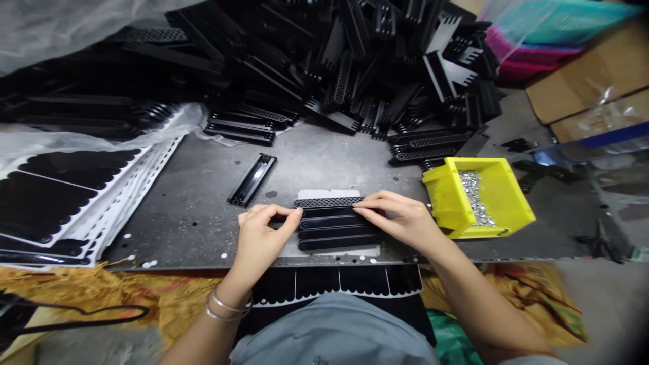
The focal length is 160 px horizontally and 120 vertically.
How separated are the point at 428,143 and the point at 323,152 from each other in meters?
0.209

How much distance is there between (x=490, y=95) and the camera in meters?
0.351

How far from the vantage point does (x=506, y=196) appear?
0.908 ft

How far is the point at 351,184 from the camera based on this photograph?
0.325m

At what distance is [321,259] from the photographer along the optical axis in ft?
0.897

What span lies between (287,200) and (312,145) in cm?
16.2

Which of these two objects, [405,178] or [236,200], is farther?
[405,178]

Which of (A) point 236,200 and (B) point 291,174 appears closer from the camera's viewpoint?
(A) point 236,200

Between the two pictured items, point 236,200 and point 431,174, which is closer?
point 236,200

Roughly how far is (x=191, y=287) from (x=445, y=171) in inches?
22.57

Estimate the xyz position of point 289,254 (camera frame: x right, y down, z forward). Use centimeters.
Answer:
(-4.8, 15.6, 27.0)

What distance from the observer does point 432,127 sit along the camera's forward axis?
36.8cm

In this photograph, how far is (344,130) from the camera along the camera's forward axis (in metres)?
0.368

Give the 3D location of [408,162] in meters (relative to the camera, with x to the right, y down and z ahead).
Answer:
(0.196, -0.060, 0.350)

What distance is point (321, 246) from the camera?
0.252 meters

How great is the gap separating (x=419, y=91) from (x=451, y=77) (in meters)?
0.059

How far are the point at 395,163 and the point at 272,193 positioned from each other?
27.2cm

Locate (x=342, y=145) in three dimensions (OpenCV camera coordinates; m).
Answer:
(0.054, -0.111, 0.355)

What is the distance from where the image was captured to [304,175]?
1.050 ft

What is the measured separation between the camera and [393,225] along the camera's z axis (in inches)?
8.83

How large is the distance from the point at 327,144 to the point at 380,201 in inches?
7.93
